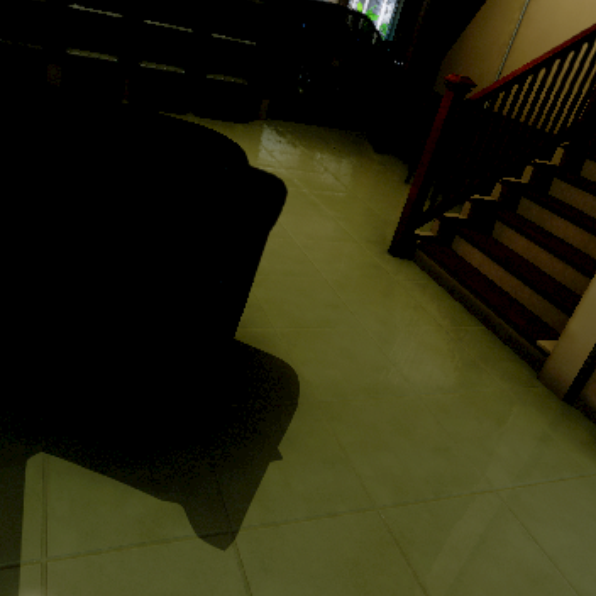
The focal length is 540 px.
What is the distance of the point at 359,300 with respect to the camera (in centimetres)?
305

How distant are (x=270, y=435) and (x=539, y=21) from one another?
5.14m

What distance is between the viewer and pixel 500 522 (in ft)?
6.28

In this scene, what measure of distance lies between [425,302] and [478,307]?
0.29 meters

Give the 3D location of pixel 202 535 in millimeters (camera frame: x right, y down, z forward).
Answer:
(-278, 673, 1562)

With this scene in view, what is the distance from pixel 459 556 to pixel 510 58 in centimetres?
526

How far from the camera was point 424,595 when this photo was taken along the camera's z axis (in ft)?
5.25

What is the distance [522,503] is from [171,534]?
1244mm

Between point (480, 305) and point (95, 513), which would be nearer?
point (95, 513)

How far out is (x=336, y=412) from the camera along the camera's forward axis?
218cm

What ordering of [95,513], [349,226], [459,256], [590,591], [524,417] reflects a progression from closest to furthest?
1. [95,513]
2. [590,591]
3. [524,417]
4. [459,256]
5. [349,226]

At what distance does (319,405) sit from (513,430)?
2.80 feet

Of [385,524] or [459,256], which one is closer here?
[385,524]

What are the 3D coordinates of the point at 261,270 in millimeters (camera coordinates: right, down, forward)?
(-217, -164, 3072)

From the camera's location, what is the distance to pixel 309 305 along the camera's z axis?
2857 millimetres

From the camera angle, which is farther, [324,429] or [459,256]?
[459,256]

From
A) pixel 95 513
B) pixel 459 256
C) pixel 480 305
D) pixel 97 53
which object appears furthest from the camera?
pixel 97 53

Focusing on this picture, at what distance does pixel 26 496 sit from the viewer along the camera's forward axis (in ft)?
4.96

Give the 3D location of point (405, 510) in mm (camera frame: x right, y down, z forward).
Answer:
(345, 694, 1845)

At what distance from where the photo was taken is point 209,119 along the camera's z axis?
19.4 ft

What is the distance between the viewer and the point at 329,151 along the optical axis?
19.4 ft

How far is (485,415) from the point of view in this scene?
2.42 metres

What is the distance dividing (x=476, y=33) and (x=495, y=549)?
5.73 meters
